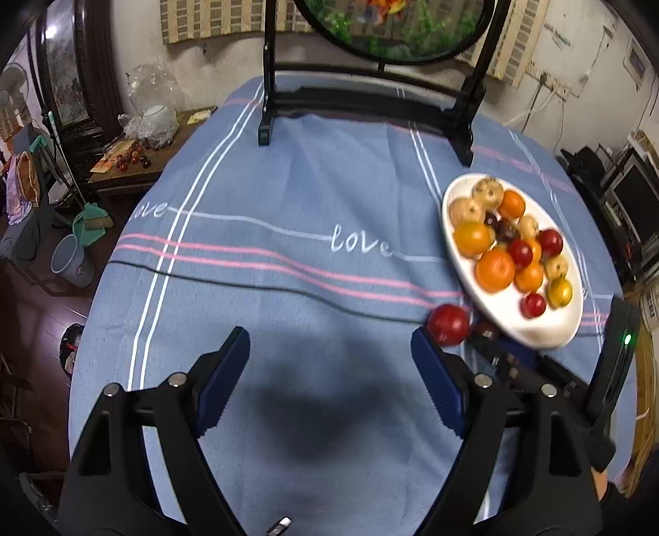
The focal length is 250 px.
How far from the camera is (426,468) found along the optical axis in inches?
5.70

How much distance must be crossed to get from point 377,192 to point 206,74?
107.6cm

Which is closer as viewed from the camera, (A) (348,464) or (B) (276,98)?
(A) (348,464)

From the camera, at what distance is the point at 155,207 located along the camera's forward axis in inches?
9.25

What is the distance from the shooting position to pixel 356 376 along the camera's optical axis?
0.185 metres

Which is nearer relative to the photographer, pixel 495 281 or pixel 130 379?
pixel 130 379

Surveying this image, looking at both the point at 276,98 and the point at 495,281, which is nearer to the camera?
the point at 495,281

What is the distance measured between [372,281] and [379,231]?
5.8cm

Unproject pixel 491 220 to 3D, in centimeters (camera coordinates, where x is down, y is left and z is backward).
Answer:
(-5.0, -19.9, -26.2)

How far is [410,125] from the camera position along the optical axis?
16.14 inches

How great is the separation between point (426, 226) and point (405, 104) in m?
0.238

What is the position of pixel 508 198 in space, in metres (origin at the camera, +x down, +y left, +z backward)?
(-0.087, -0.249, -0.278)

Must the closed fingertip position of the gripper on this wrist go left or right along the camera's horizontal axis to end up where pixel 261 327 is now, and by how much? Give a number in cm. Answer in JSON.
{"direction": "left", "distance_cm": 5.5}

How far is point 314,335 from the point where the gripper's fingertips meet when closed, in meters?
0.072

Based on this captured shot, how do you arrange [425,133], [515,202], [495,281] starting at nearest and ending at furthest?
[495,281], [515,202], [425,133]

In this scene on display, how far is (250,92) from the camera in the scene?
411mm

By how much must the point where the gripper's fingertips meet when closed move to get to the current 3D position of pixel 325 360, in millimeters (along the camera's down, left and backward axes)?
(43, 2, -58)

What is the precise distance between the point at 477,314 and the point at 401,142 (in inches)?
11.36

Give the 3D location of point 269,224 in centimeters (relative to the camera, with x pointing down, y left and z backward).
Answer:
(-3.8, 6.1, -25.2)

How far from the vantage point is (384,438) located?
0.160m

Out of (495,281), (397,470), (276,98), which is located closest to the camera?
(397,470)

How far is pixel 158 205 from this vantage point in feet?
0.777

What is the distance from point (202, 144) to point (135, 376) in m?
0.310

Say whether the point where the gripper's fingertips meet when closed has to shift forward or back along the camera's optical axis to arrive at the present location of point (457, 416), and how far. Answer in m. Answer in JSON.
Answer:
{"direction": "back", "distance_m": 0.068}

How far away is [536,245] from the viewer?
239mm

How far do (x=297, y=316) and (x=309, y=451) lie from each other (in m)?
0.111

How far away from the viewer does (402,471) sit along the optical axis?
0.144 metres
